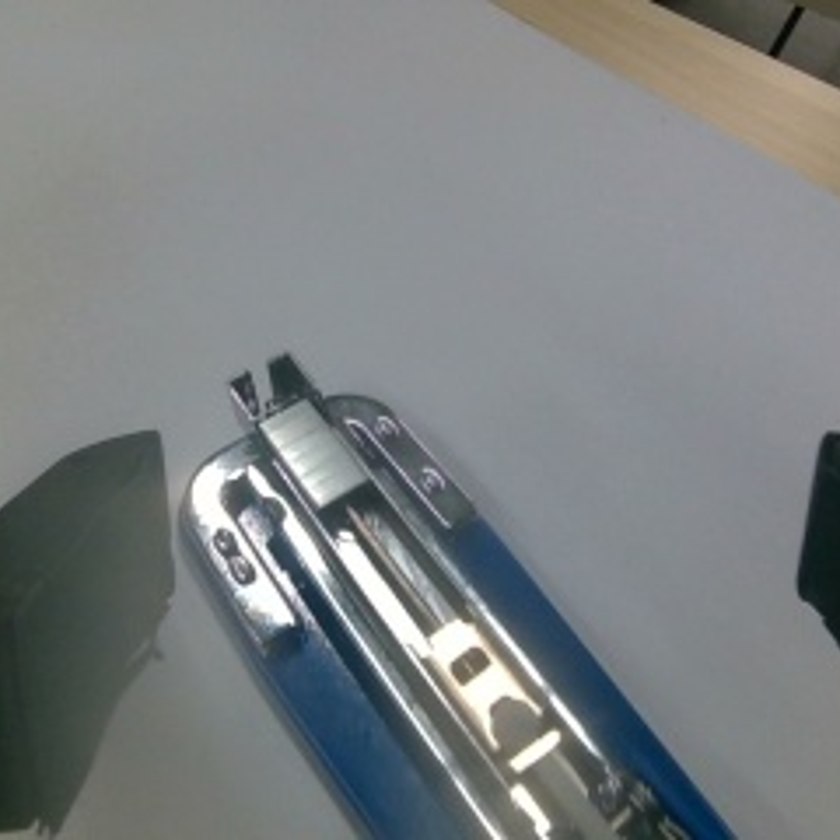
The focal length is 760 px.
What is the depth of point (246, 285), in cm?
22.8
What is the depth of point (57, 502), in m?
0.08
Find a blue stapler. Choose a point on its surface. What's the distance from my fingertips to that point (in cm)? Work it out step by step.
Where the fingertips would meet: at (475, 463), depth ≈ 11.2 cm
Blue stapler: at (460, 715), depth ≈ 12.2 cm
Forward = object depth − fingertip depth = 12.2 − 11.2 = 1.0 cm
Right of the fingertips ≈ -0.2 cm
Down from the fingertips ≈ 4.1 cm
Straight-line distance = √(forward² + right² + down²) = √(1.0² + (-0.2)² + 4.1²) = 4.2 cm
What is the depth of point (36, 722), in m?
0.06
